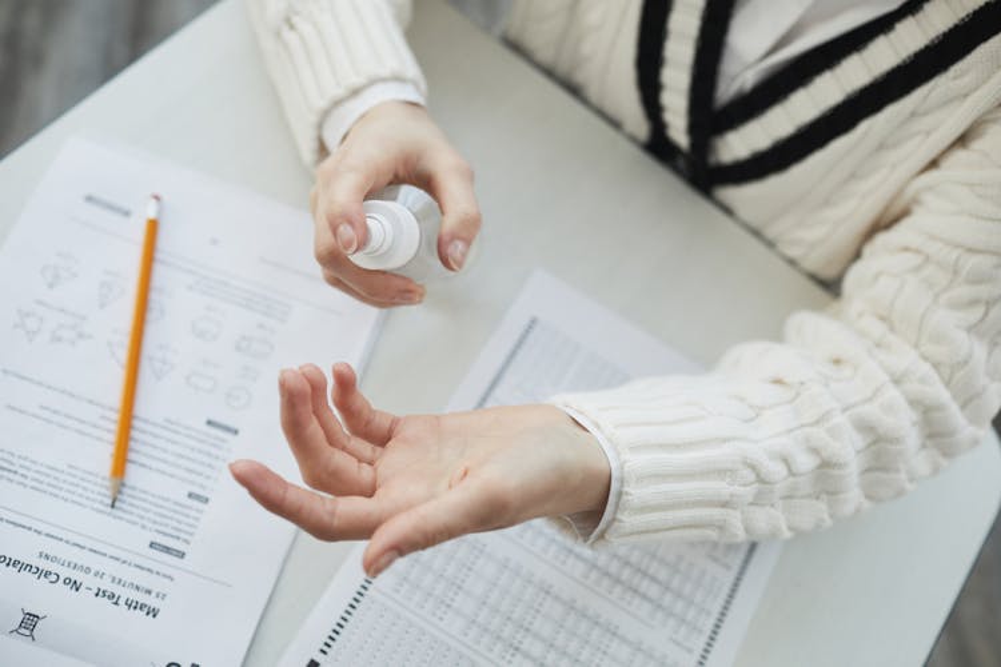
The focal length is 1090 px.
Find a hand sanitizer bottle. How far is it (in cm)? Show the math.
Position in the image: (402, 234)
Opposite edges: (391, 186), (413, 279)
Size in the image = √((413 - 391)² + (279 - 186)²) = 96 px
Real size ≈ 5.1 cm
Distance from the camera = focal length · real size / size in the image = 1090 · 5.1 / 96 = 57.9 cm
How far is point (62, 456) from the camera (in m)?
0.608
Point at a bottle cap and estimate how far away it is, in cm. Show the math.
Position in the image: (387, 236)
Opposite edges: (381, 270), (395, 202)
Size in the image = √((395 - 381)² + (270 - 202)²) = 69 px
Real size ≈ 3.7 cm
Distance from the camera = focal length · real size / size in the image = 1090 · 3.7 / 69 = 58.4 cm
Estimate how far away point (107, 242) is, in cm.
65.5
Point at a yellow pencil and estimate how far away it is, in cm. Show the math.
Position in the image: (135, 350)
Opposite edges: (114, 504), (156, 195)
Size in the image = √((156 - 114)² + (504 - 195)²) = 312 px
Real size ≈ 17.8 cm
Distance from the camera = focal length · real size / size in the image = 1090 · 17.8 / 312 = 62.2 cm
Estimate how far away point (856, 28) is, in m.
0.648
